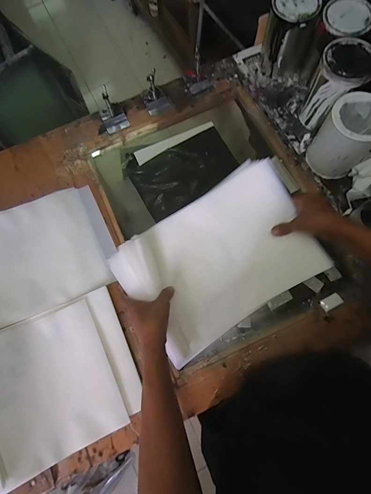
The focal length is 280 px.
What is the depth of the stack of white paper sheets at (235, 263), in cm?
55.8
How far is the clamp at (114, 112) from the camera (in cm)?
69.6
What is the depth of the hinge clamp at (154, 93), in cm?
70.8
